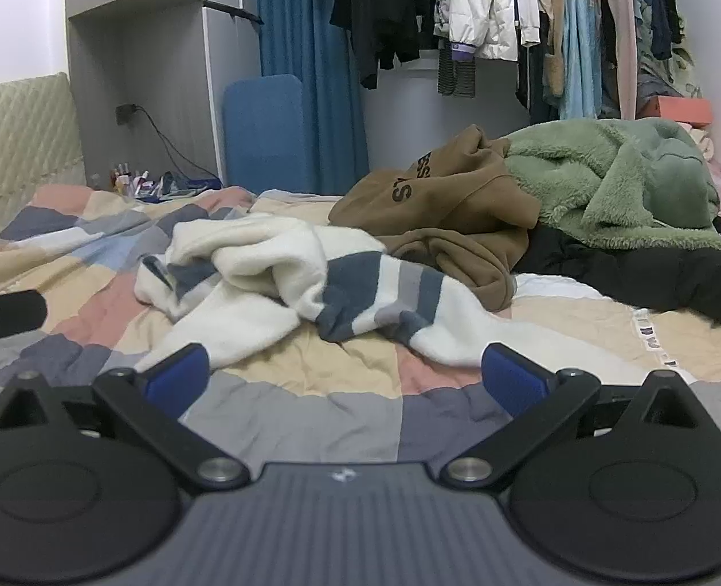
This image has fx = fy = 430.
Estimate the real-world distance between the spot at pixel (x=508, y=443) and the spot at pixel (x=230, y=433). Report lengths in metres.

In the real scene, the spot at pixel (x=508, y=443) and the spot at pixel (x=230, y=433) are separated by 0.426 m, point to point.

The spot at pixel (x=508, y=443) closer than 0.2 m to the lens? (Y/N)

Y

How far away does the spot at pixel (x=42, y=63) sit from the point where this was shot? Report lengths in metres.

Relative to the camera, the spot at pixel (x=42, y=63) sits at a depth of 1.175 m.

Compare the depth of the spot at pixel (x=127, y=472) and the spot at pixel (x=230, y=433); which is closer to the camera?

For the spot at pixel (x=127, y=472) versus the spot at pixel (x=230, y=433), closer to the camera is the spot at pixel (x=127, y=472).

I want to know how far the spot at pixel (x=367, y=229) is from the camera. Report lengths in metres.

The spot at pixel (x=367, y=229) appears at a camera distance of 0.792 m.

